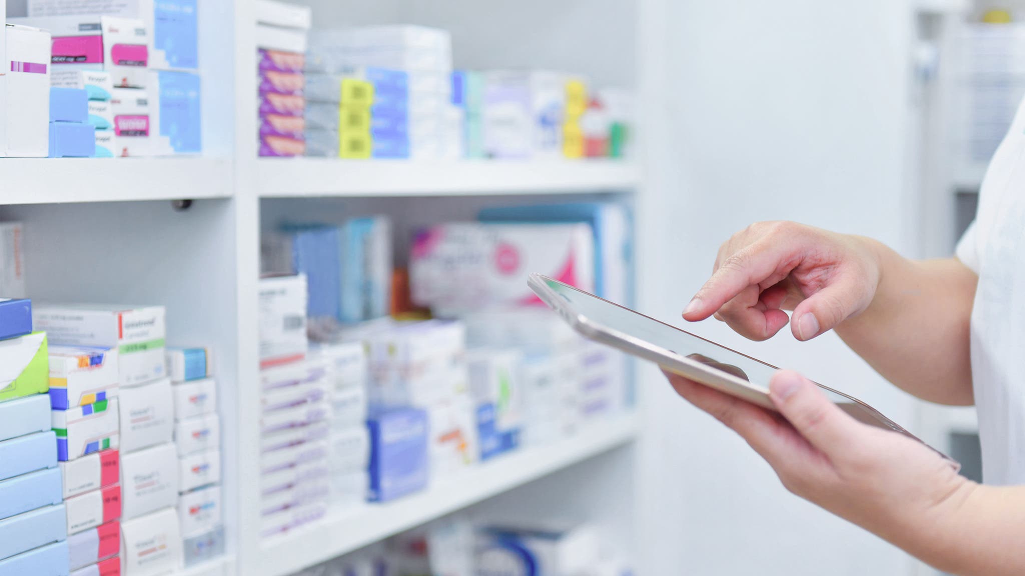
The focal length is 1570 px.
**What is the Euclidean distance between pixel column 24, row 243 and the medicine box at column 112, row 334?**
Best guess: 0.4 ft.

**Which is the more faraway one, the medicine box at column 112, row 334 or the blue medicine box at column 398, row 453?**
That's the blue medicine box.

**i need the depth for the cardboard packaging at column 495, row 264**
It's about 4.8 ft away.

**How far is pixel column 24, row 243 from where the picture was taken?**
3.6 ft, roughly.

**Range to pixel column 555, row 436?**
Depth: 4.7 ft.

**What depth does the camera see pixel column 450, row 445 at?**
Maybe 4.3 ft.

**How far away from the viewer does pixel column 825, row 57 sit?**
5.0 ft.

